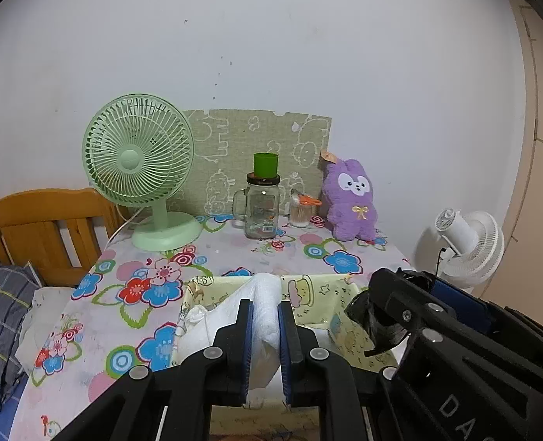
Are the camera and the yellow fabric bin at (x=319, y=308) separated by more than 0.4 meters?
No
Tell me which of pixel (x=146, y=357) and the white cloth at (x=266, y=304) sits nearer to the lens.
The white cloth at (x=266, y=304)
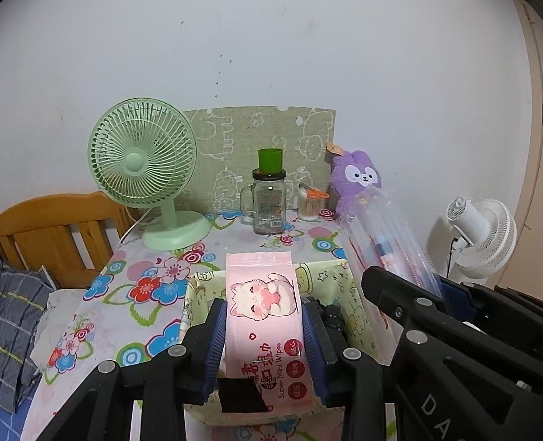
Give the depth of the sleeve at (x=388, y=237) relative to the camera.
0.121 meters
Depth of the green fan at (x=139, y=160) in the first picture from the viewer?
0.344 meters
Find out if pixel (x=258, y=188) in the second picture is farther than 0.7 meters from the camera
No
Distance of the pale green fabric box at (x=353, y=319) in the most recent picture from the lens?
0.247 meters
